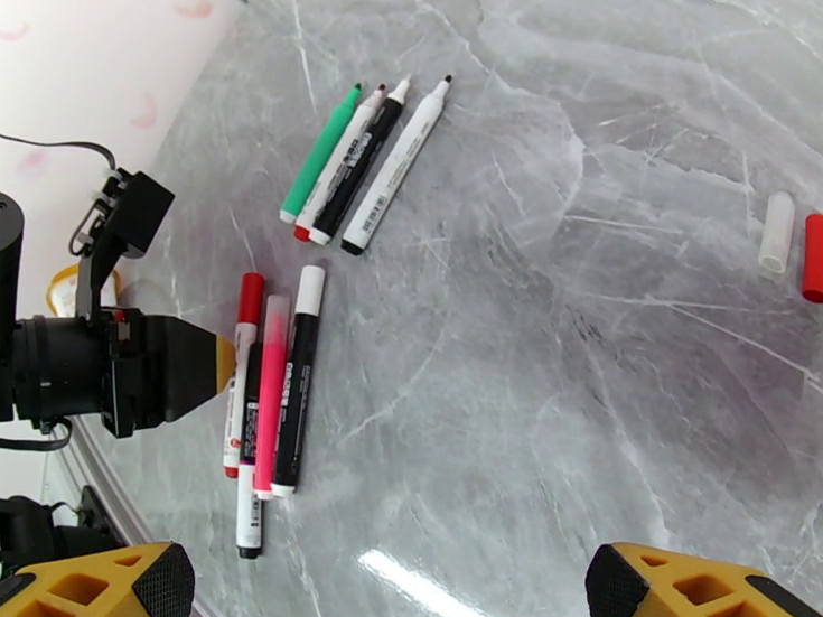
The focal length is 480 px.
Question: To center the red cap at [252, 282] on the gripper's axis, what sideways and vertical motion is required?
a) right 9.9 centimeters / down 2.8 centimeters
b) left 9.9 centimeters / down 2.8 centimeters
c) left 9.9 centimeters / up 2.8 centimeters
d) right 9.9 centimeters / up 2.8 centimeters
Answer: b)

